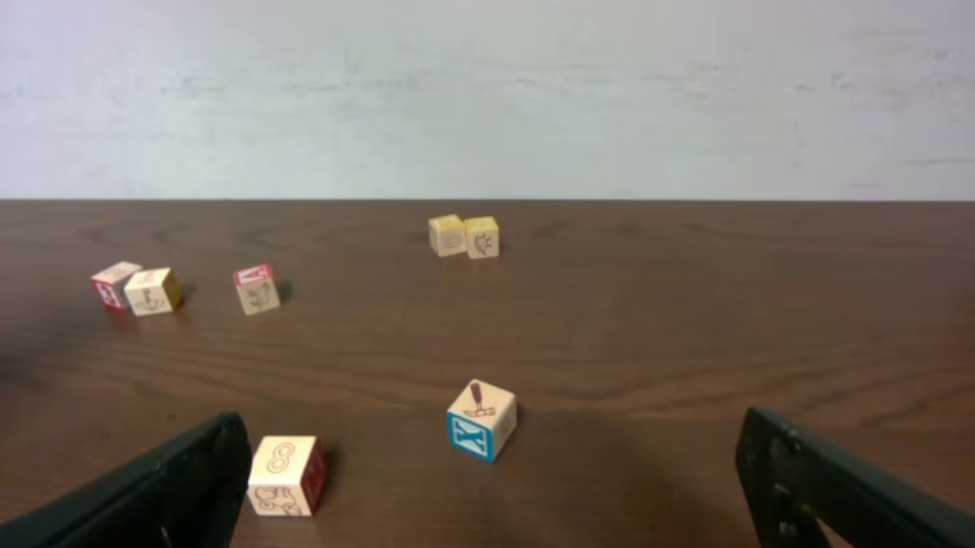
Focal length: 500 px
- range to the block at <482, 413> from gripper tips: 192 millimetres
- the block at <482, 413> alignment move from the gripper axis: left 2 millimetres / down 119 millimetres
